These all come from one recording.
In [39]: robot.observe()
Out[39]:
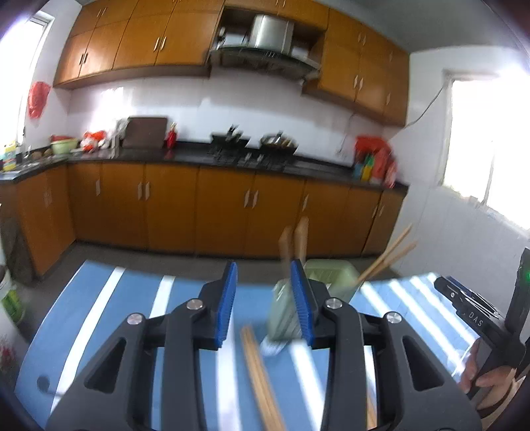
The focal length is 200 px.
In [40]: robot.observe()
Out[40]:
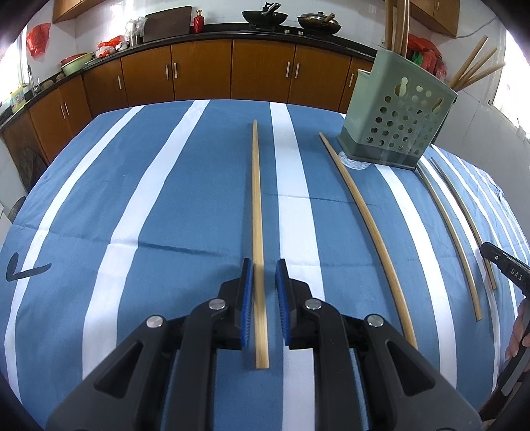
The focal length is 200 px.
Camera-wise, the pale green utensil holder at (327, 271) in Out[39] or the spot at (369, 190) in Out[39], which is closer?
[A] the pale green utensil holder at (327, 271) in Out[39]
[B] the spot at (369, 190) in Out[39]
A
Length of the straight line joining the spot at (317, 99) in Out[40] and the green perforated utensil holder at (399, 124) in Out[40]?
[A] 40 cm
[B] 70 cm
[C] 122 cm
C
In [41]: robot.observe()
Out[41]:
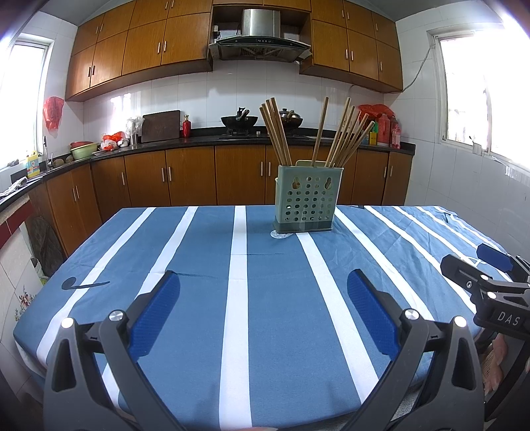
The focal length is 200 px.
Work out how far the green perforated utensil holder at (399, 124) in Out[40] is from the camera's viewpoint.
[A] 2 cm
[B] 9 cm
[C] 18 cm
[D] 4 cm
C
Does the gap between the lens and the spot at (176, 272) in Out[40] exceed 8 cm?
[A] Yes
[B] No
A
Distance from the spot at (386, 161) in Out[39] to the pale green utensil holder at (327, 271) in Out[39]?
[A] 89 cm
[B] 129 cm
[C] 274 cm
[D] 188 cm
D
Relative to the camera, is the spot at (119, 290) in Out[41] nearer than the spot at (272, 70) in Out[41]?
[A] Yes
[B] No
A
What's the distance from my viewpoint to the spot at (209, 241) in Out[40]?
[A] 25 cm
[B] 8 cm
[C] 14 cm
C
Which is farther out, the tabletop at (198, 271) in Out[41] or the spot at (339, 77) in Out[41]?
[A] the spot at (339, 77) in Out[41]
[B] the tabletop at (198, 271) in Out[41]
A
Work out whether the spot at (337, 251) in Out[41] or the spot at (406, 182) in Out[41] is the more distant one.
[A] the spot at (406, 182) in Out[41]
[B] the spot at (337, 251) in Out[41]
A
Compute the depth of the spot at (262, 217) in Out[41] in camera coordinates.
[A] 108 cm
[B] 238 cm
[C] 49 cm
C
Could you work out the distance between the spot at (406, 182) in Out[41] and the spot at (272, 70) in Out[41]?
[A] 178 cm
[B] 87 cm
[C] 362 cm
A
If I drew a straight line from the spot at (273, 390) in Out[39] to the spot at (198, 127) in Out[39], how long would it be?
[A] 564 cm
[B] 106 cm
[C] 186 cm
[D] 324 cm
C
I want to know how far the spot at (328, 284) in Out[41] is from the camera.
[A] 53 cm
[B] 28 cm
B
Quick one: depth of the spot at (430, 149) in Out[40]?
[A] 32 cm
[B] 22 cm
A
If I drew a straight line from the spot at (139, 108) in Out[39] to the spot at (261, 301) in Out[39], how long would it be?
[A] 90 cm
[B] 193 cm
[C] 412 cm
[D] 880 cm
B
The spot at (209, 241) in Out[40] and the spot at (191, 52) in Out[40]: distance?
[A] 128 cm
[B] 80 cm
A
